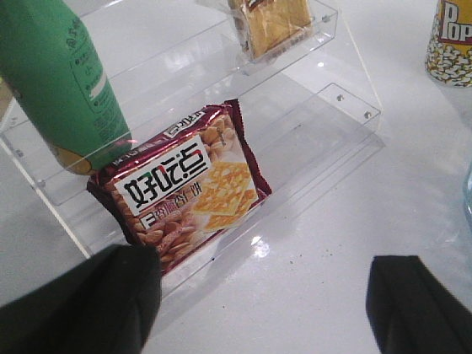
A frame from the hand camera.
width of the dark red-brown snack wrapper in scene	0.135 m
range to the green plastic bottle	0.276 m
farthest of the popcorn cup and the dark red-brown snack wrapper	the popcorn cup
